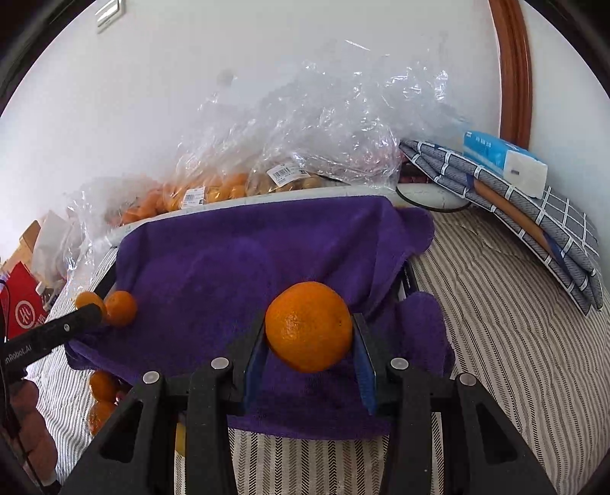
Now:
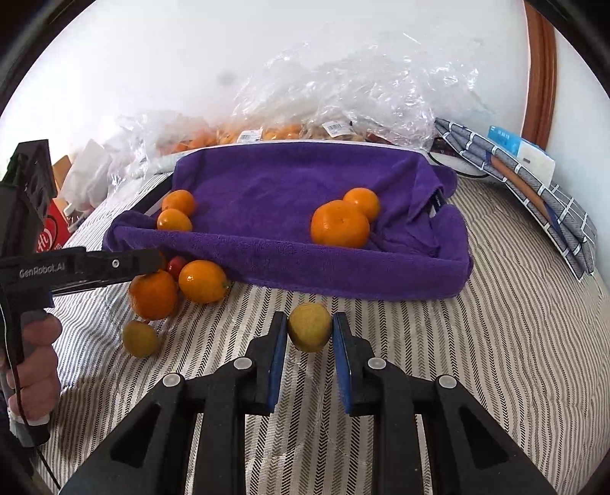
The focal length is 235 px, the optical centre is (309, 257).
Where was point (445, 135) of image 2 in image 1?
[414, 159]
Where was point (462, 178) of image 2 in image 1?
[440, 214]
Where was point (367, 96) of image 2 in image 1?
[317, 126]
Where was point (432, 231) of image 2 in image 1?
[400, 329]
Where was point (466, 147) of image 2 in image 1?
[442, 172]
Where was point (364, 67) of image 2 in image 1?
[309, 91]
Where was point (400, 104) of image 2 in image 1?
[355, 131]
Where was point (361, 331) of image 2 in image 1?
[309, 470]
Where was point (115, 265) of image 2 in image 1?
moved
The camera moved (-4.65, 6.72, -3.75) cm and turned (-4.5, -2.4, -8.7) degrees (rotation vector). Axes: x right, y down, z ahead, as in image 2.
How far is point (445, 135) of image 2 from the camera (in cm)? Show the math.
Match in image 1: (414, 159)
Lens distortion: too large to triangulate
Depth by eye: about 28.8 cm
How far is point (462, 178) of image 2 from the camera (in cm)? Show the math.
Match in image 1: (440, 214)
Lens distortion: too large to triangulate
Depth by eye: about 29.0 cm
